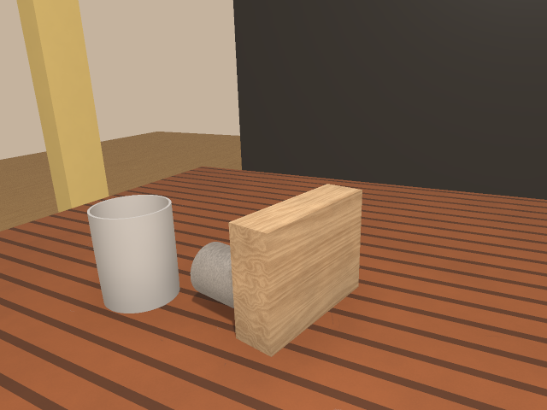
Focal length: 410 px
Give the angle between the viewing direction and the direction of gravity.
72°
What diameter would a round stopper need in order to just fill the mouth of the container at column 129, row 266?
54 mm
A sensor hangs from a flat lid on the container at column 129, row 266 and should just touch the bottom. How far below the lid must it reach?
65 mm
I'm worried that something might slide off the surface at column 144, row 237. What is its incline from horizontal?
90°
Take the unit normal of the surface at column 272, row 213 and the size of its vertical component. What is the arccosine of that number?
0°
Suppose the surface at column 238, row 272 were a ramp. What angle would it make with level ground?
90°
